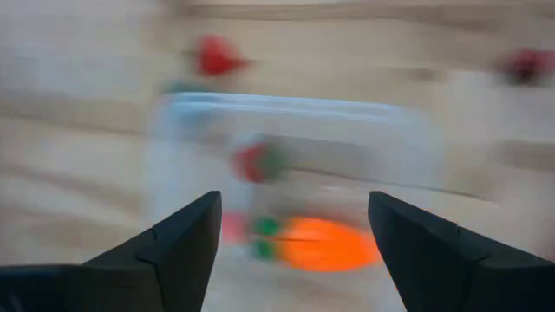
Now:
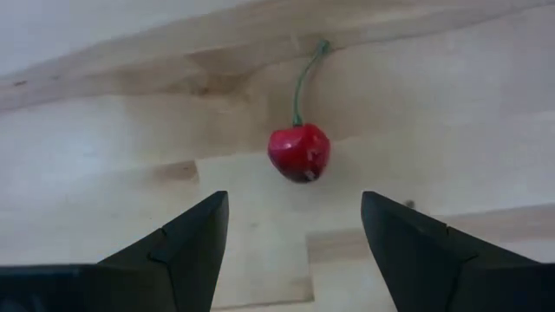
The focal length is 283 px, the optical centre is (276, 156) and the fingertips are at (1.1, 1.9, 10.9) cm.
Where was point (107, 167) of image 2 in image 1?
[373, 63]
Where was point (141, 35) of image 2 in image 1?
out of view
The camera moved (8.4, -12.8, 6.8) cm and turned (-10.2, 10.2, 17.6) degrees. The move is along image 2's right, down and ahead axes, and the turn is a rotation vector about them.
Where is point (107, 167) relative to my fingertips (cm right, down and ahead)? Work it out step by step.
In image 1: (373, 63)
Lens distortion: small
Corrected for the turn = (373, 63) rotated by (10.2, -10.2, -17.6) degrees = (284, -11)
Shift in y = -11 − 167 = -178 px
Pixels from centre = -11 − 156 = -167 px
Depth = (focal length × move down − pixels from centre × move ahead) ÷ shift = (283 × (-12.8) − (-167) × 6.8) ÷ (-178) = (-3622.4 − (-1135.6)) ÷ (-178) = -2486.8 ÷ (-178) = 14.0 cm
Right of the camera = (x − centre x) × depth ÷ focal length = (107 − 276) × 14.0 ÷ 283 = -8.4 cm
Down from the camera = (y − centre y) × depth ÷ focal length = (167 − 156) × 14.0 ÷ 283 = 0.5 cm
From the fingertips = (right, down, depth) − fingertips = (-8.4, 0.5, 14.0) − (1.1, 1.9, 10.9) = (-9.5, -1.4, 3.1) cm
Would the fingertips close on that exact spot? no
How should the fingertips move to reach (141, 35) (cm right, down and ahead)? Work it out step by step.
In image 1: out of view, so can't triangulate
Depth by eye ≈ 11.2 cm
Right of the camera = (x − centre x) × depth ÷ focal length = (141 − 276) × 11.2 ÷ 283 = -5.3 cm
Down from the camera = (y − centre y) × depth ÷ focal length = (35 − 156) × 11.2 ÷ 283 = -4.8 cm
From the fingertips = (right, down, depth) − fingertips = (-5.3, -4.8, 11.2) − (1.1, 1.9, 10.9) = (-6.4, -6.7, 0.3) cm
Would the fingertips close on that exact spot? no
